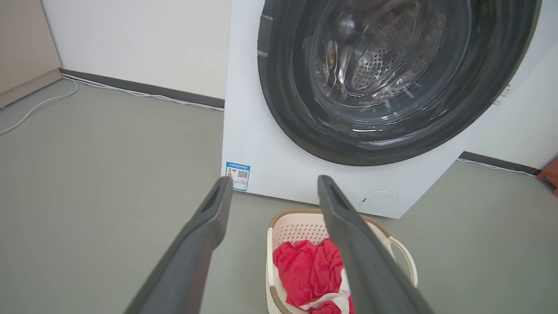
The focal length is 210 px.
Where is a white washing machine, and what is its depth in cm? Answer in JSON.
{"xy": [371, 81], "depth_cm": 49.6}
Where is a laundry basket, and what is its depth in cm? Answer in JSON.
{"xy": [297, 225], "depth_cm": 57.6}
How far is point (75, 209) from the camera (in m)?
0.570
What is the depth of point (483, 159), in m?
1.240
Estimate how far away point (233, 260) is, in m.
0.550
